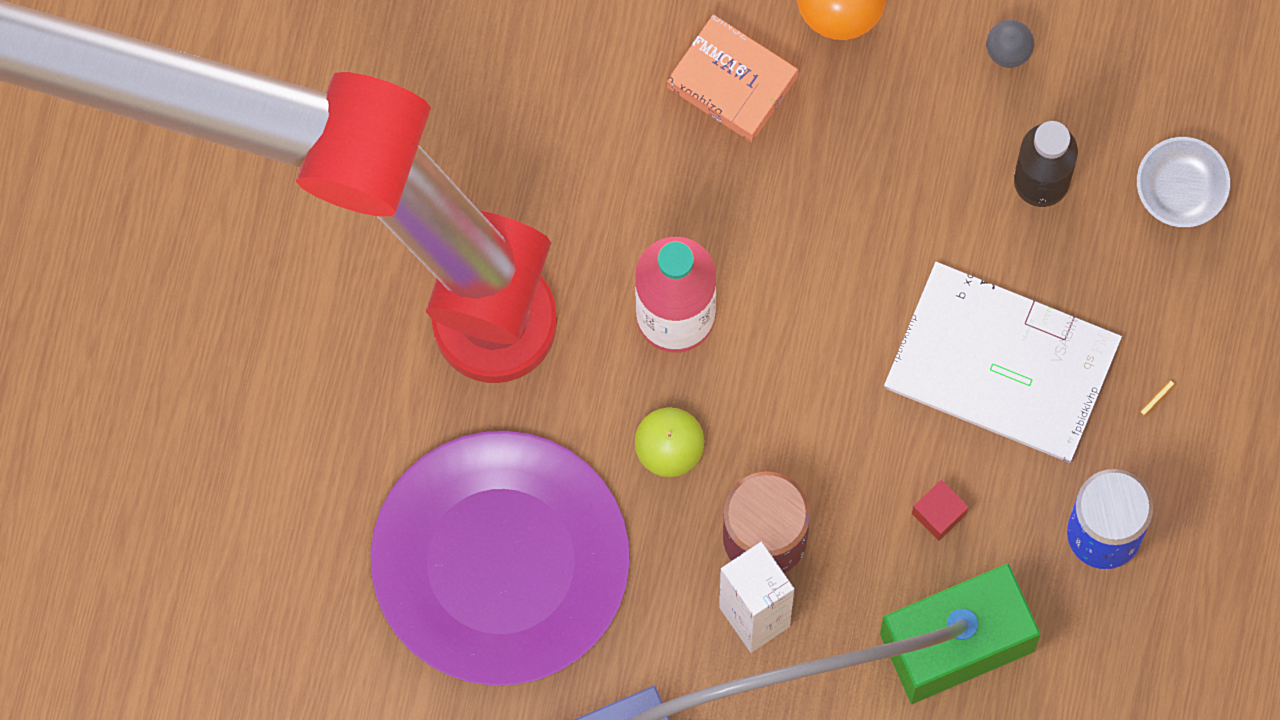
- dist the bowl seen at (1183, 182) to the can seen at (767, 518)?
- 0.50 m
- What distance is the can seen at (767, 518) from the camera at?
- 4.86 m
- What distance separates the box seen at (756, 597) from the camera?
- 4.77 m
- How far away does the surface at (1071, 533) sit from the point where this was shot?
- 4.93 m
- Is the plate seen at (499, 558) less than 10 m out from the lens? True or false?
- true
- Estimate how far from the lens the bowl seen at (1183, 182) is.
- 5.03 m
